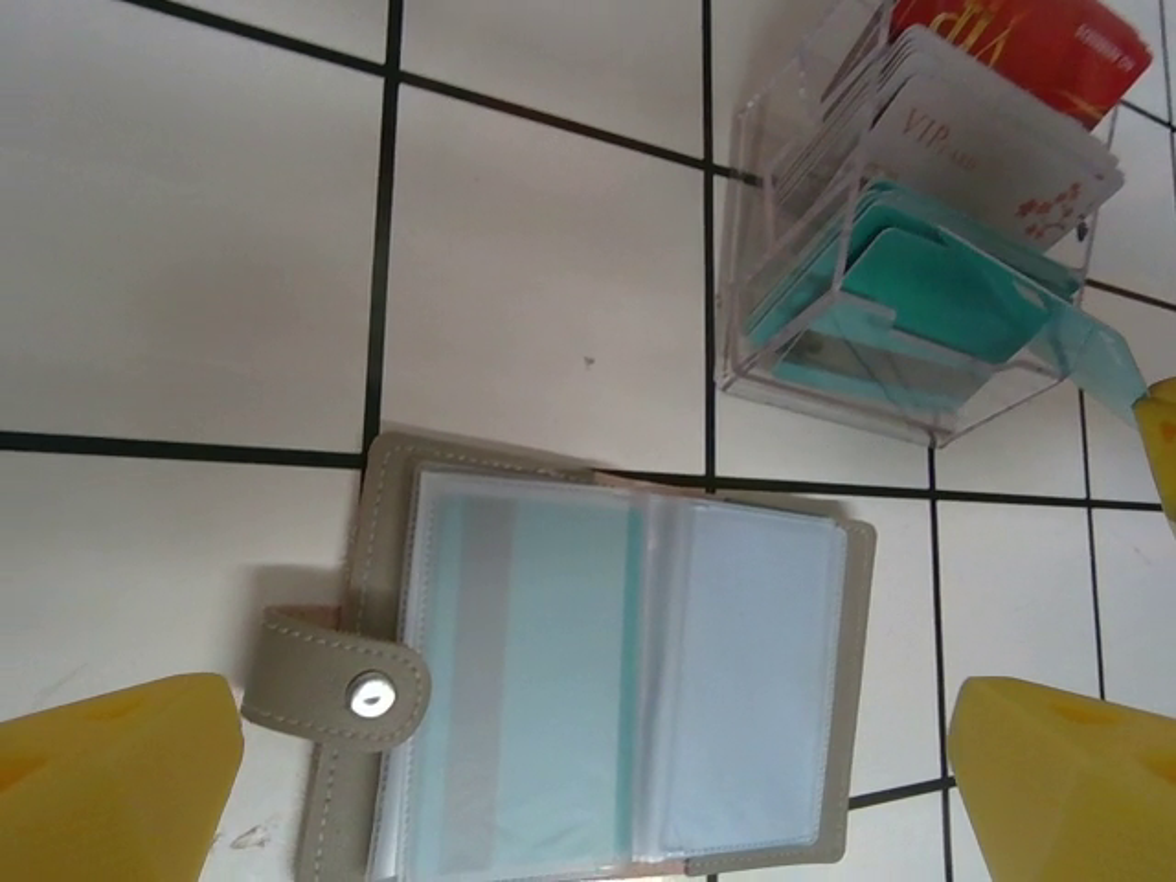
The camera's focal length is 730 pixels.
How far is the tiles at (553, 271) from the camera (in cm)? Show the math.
Real size ≈ 8.9 cm
Opposite edges: (539, 447), (564, 136)
Apparent size = √((564 - 539)² + (447 - 136)²) = 312 px
Depth = focal length · real size / apparent size = 730 · 8.9 / 312 = 20.8 cm
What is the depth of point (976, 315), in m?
0.211
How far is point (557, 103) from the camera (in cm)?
20.6
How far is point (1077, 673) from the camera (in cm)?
29.1
